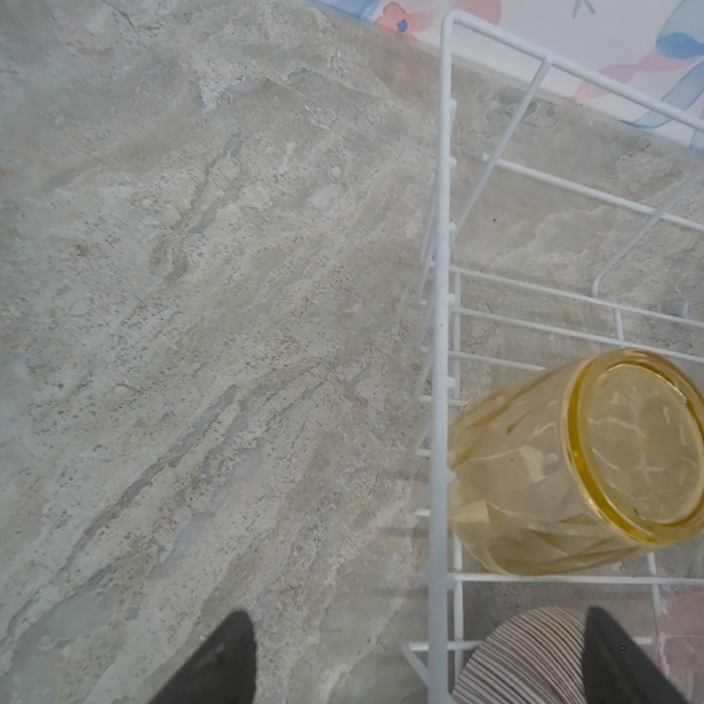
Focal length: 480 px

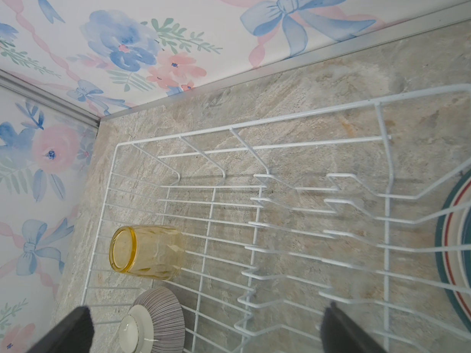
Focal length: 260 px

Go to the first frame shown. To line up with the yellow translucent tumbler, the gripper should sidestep right.
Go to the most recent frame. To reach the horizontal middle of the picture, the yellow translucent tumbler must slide right.
